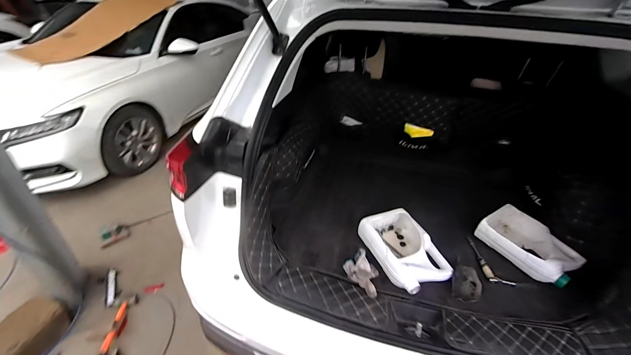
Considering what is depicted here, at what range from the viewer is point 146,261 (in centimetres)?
189.1

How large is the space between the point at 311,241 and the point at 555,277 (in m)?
0.832

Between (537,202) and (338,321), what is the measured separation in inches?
39.71

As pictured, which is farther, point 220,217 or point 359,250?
point 359,250

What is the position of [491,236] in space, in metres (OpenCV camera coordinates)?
(0.662, 0.222, 1.062)

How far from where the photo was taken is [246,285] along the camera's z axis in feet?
3.009

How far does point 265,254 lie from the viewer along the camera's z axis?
913mm

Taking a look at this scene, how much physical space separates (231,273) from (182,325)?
927 millimetres

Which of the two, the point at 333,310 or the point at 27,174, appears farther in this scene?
the point at 27,174

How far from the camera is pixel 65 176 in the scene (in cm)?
209.9

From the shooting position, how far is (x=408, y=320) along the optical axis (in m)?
0.863

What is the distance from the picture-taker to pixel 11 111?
1.873 metres

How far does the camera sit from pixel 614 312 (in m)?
0.801

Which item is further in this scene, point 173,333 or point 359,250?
point 173,333

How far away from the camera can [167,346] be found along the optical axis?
146.4cm

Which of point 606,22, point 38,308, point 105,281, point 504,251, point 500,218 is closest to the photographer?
point 606,22

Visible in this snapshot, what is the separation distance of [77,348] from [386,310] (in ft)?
5.368

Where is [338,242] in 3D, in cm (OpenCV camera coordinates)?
(9.0, 25.6, 111.7)

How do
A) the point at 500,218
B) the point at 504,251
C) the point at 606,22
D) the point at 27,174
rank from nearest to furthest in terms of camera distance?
the point at 606,22 < the point at 504,251 < the point at 500,218 < the point at 27,174

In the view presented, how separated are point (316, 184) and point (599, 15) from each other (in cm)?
103.8

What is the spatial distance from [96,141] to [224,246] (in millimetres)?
2035

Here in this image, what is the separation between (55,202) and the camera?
213.7cm

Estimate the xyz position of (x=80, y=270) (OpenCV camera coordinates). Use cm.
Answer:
(-134.4, 53.2, 160.8)
